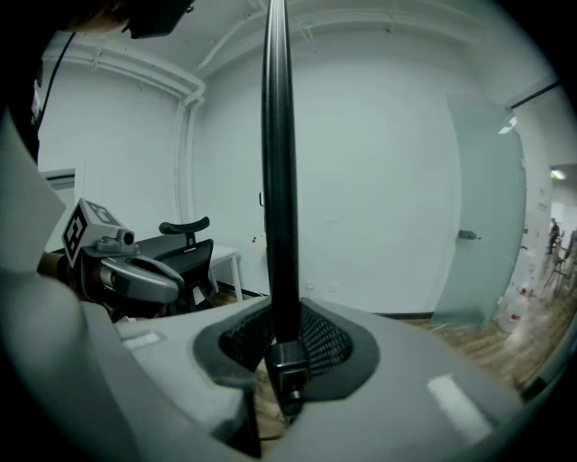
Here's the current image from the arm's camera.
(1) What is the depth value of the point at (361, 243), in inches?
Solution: Depth: 41.8 in.
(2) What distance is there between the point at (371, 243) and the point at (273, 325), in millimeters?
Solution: Roughly 1178 mm.
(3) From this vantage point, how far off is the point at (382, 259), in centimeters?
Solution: The depth is 102.3 cm.
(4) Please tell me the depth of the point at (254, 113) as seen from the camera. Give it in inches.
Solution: That's 46.3 in.
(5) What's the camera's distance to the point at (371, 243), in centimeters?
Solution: It's about 103.4 cm away.
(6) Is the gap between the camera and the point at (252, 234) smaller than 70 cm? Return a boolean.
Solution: false
